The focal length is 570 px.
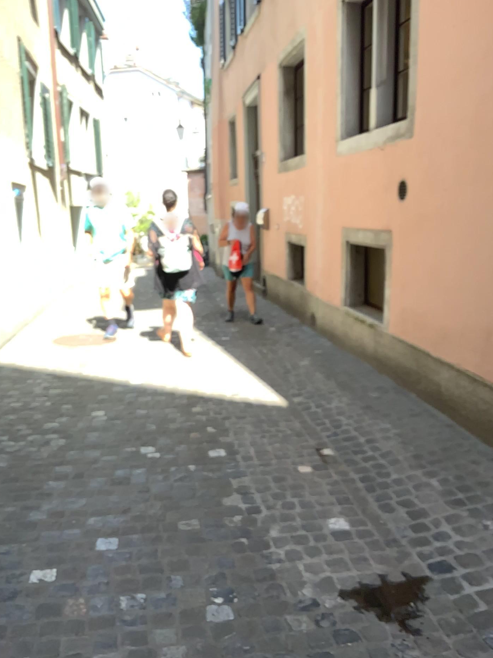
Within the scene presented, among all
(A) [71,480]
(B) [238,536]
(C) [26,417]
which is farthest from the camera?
(C) [26,417]

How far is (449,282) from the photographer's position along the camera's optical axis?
360 centimetres

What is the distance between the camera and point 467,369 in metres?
3.42

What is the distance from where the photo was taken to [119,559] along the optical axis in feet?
7.54

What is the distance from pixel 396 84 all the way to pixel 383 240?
1.18m

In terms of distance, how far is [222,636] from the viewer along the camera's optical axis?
1.90 m

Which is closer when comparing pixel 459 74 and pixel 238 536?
pixel 238 536

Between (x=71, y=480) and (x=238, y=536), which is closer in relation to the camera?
(x=238, y=536)

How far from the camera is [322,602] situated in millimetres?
2100

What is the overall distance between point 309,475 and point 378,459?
17.1 inches

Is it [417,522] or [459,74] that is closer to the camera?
[417,522]

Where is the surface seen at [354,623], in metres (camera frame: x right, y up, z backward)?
(0.38, -1.04, -2.00)

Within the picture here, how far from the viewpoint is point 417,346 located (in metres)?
4.12

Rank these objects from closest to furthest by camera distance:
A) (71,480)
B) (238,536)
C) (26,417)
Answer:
(238,536) → (71,480) → (26,417)

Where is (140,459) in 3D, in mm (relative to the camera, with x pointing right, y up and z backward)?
(-609, -750, -3267)

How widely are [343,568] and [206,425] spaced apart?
170 cm

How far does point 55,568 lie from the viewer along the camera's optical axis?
2.24 m

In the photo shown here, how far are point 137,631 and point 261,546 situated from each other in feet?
2.22

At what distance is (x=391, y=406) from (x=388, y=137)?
6.77 feet

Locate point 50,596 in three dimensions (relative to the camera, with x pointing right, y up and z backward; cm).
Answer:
(-71, -98, -207)

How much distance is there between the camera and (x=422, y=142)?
3842mm

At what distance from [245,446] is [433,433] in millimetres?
1152

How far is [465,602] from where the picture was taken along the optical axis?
2084 millimetres
